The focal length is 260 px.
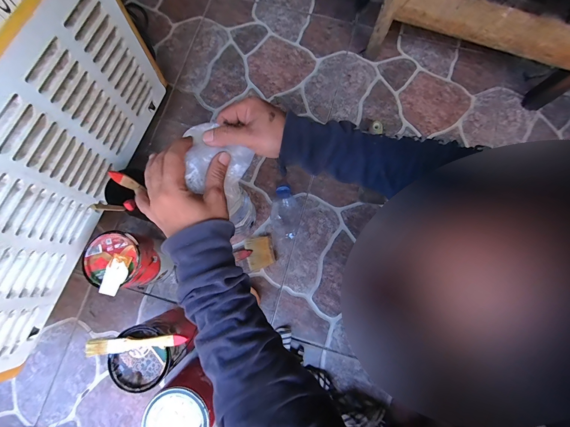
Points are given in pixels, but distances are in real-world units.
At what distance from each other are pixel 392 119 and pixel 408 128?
0.044 metres

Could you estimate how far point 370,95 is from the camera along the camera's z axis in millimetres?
651

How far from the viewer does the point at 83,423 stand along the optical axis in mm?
521

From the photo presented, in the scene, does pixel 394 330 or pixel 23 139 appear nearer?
pixel 23 139

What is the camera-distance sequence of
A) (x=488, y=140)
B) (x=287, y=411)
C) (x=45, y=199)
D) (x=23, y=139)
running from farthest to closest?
(x=488, y=140), (x=45, y=199), (x=23, y=139), (x=287, y=411)

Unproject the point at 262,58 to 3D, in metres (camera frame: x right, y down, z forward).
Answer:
(-0.059, -0.410, 0.683)

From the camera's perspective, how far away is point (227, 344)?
22.6 cm

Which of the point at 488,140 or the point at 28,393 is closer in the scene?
the point at 28,393

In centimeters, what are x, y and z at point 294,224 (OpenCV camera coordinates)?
(2.1, 2.4, 58.1)

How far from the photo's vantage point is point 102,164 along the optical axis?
1.560 ft

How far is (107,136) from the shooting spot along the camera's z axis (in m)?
0.469

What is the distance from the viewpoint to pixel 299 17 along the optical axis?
709 mm

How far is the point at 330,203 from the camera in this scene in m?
0.601

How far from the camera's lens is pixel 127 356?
426 millimetres

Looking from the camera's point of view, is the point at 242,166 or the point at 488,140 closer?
the point at 242,166

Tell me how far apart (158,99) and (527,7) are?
736 mm

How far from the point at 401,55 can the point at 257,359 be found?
78.2cm

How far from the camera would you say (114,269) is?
44.3cm

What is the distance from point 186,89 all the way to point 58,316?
600 millimetres

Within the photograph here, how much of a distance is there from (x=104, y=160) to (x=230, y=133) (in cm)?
33.1

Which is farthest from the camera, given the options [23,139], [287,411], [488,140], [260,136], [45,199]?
[488,140]

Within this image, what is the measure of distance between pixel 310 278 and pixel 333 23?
0.671m

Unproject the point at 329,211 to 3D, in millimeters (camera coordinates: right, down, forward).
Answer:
(103, -5, 598)
